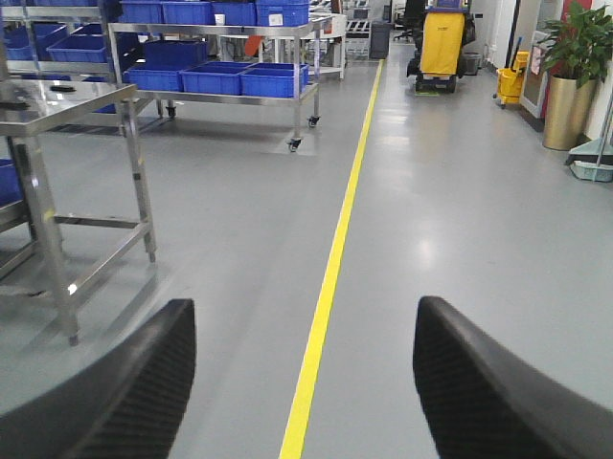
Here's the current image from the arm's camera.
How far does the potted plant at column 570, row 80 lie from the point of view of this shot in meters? 3.53 m
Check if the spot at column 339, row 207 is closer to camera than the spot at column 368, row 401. nope
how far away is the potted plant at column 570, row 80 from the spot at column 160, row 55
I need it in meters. 3.23 m
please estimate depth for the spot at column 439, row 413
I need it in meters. 0.10 m
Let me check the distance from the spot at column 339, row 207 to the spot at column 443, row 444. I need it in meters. 2.64 m
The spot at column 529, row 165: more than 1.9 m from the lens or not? yep
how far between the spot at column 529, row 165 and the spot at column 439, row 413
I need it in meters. 3.71 m
